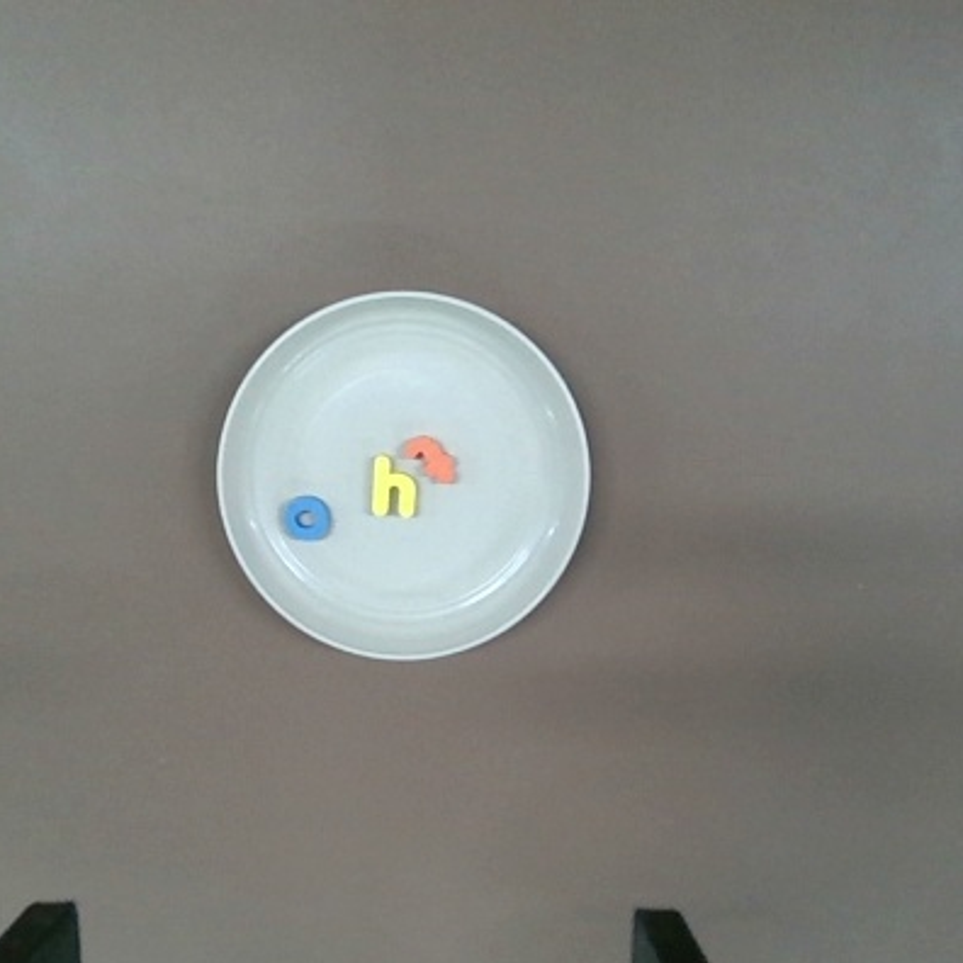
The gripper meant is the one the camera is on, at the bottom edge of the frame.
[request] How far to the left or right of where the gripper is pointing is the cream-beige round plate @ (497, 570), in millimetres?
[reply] 54 mm to the right or so.
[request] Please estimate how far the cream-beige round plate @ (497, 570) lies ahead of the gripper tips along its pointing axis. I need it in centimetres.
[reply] About 37.6 cm.
